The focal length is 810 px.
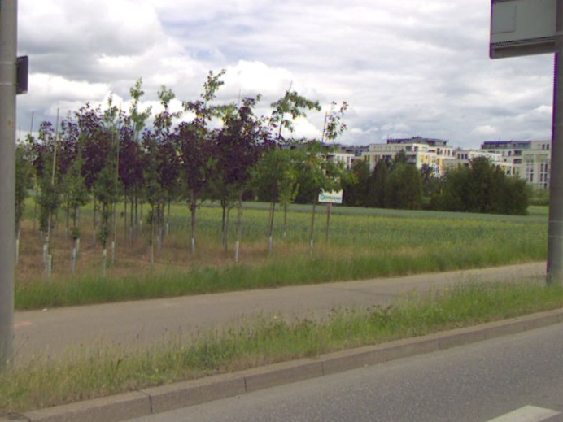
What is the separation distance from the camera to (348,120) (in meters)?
26.4

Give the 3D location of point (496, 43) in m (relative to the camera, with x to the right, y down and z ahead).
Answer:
(3.91, -3.03, 16.16)

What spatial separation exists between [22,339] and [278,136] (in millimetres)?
14732

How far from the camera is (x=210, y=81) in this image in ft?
96.3

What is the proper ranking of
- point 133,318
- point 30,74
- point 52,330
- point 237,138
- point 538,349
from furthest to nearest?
point 237,138 > point 133,318 > point 52,330 > point 538,349 > point 30,74

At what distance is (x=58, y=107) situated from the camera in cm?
1711

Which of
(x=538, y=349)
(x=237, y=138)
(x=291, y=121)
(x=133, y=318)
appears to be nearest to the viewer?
(x=538, y=349)

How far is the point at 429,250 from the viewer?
82.3ft

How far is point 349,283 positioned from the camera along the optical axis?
19527mm

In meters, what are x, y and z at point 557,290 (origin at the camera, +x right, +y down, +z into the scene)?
(3.98, 1.13, 13.07)

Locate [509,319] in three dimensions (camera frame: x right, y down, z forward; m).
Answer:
(2.53, 1.20, 9.94)

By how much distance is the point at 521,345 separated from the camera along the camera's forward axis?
29.4 feet

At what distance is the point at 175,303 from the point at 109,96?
67.3ft

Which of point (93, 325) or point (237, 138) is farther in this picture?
point (237, 138)

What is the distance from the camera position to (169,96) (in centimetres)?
3060

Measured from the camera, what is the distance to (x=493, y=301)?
11081 mm

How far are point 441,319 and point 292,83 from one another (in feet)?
60.8

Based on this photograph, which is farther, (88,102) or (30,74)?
(88,102)

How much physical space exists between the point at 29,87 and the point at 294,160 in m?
22.8

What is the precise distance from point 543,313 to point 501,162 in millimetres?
69100

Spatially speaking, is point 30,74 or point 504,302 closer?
point 30,74

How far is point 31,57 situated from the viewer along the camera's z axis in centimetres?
625

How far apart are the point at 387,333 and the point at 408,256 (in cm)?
1556
